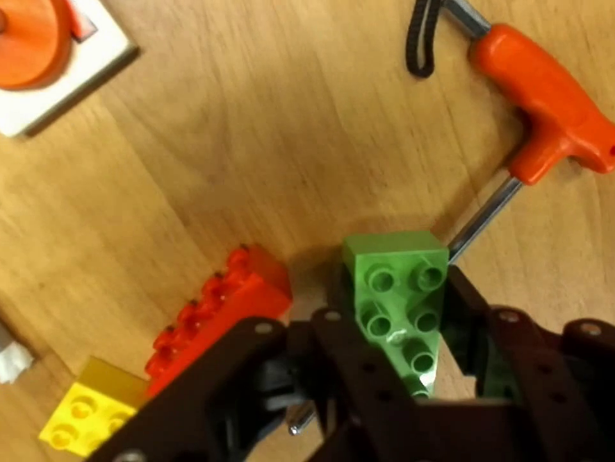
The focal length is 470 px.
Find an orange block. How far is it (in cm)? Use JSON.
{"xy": [229, 301], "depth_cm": 16.0}
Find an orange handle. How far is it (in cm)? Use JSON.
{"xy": [550, 103], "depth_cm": 16.8}
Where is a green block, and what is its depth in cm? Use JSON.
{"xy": [400, 289], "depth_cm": 15.6}
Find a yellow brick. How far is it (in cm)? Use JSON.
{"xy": [91, 408], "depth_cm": 18.6}
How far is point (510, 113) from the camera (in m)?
0.184
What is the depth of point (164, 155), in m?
0.176
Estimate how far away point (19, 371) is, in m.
0.184
